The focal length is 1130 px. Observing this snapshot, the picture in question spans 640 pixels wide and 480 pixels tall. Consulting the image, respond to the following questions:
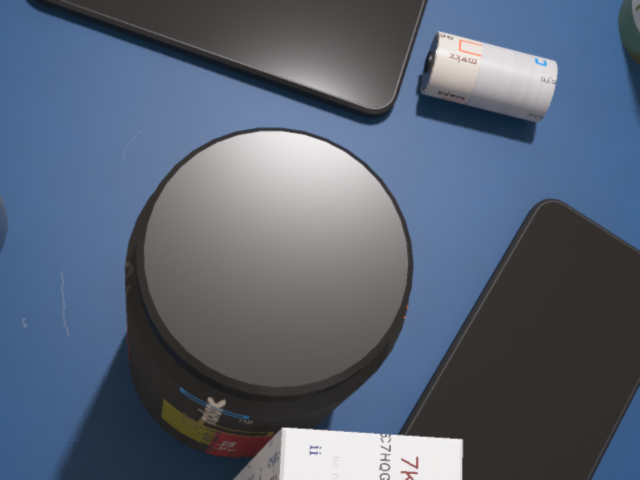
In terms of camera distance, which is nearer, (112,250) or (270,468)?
(270,468)

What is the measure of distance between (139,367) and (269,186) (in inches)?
3.27

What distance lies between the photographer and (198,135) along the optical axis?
45.2cm

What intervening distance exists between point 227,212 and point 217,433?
8.5cm

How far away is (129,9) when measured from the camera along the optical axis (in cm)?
45.4

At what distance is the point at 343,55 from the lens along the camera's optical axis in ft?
1.519

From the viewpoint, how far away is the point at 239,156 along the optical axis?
30.9 cm

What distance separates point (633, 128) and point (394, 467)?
28.1 cm

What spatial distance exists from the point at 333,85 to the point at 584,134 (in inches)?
4.32

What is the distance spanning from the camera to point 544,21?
1.612 feet

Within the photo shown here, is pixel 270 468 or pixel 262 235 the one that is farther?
pixel 262 235

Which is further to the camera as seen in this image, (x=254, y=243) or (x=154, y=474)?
(x=154, y=474)

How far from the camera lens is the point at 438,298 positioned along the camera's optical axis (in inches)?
17.64

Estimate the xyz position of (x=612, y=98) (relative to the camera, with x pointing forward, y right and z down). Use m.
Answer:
(0.486, 0.125, -0.061)

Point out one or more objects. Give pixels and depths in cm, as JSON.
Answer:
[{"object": "jar", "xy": [262, 288], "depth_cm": 29.9}]

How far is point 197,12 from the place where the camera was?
459 millimetres

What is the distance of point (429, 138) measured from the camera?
46.7cm

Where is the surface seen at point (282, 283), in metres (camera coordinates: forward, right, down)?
(0.300, -0.010, 0.012)
